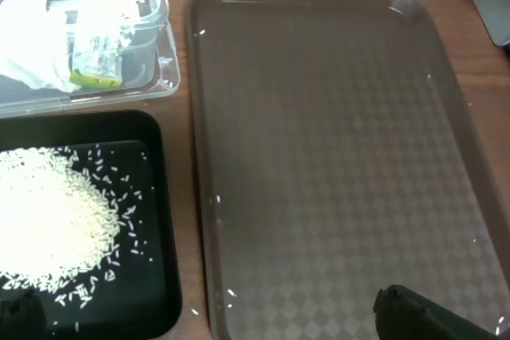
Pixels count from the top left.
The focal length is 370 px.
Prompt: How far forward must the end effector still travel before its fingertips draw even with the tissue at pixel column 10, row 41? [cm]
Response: 29.9

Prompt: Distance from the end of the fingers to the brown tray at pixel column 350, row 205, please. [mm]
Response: 299

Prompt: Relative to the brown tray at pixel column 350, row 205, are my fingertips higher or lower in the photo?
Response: lower

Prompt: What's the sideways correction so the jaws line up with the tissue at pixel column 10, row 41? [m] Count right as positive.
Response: -0.187

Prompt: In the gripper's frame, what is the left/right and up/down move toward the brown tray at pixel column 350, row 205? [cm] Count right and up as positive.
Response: [13.9, -11.2]

